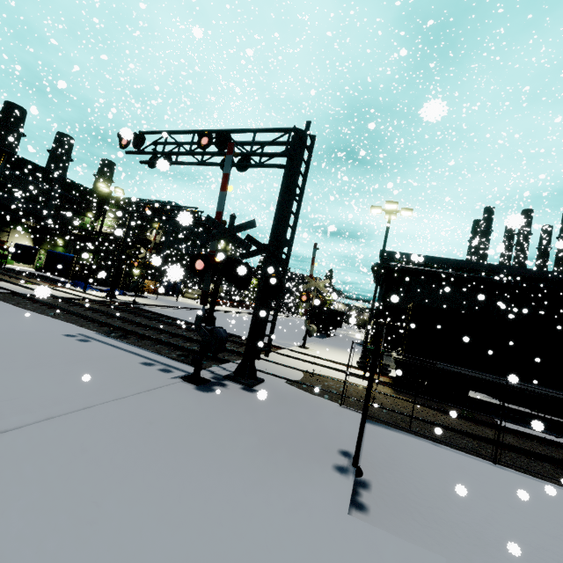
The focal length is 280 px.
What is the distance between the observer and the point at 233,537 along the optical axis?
329cm

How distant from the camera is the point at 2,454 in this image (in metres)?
3.81

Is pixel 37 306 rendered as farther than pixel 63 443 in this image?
Yes

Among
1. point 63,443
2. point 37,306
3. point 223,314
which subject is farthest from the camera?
point 223,314

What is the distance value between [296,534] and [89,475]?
111 inches

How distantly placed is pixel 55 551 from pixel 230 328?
69.6 ft

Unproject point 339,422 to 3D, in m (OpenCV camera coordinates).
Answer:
(1.56, 3.78, 7.53)

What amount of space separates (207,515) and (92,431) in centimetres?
261

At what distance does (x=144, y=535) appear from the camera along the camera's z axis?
309 cm

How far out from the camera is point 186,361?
1097 centimetres

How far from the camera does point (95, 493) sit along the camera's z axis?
349cm

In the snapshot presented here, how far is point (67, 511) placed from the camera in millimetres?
3168

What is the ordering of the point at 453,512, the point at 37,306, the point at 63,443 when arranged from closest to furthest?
the point at 63,443
the point at 453,512
the point at 37,306

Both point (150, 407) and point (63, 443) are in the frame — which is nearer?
point (63, 443)

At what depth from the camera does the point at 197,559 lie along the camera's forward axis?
2934 mm

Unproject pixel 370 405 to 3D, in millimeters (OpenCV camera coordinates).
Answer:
(2862, 3962, 9023)

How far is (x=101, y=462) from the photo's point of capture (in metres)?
4.07

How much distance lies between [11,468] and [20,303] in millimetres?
15515

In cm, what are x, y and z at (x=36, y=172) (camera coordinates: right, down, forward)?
(-3587, -1591, 4122)

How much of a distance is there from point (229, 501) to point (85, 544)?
5.39 ft

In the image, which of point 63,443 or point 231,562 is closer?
point 231,562

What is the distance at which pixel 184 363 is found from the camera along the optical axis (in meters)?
10.8

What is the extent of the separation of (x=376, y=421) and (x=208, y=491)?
5.94m
